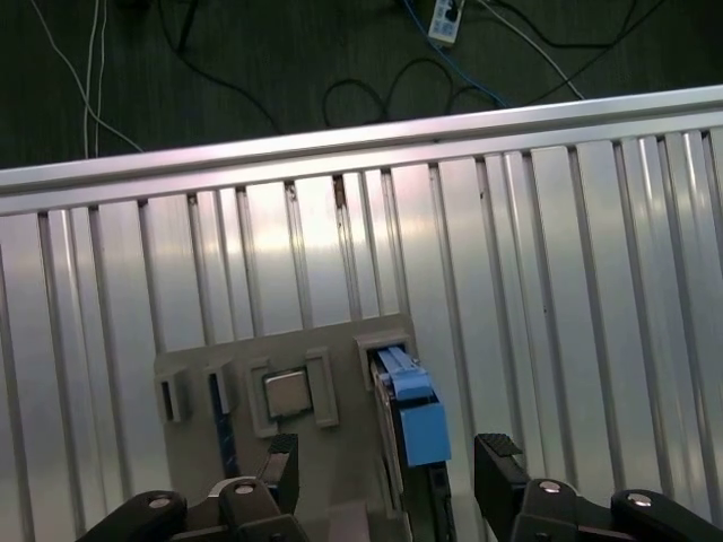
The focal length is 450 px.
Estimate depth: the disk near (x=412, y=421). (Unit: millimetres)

205 millimetres

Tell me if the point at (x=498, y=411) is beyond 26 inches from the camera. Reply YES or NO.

NO

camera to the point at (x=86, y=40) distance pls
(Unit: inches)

47.4 inches

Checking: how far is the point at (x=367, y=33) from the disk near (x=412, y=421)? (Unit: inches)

49.6 inches

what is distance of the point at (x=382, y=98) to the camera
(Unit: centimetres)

122.6 centimetres

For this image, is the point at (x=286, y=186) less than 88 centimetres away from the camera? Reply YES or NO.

YES

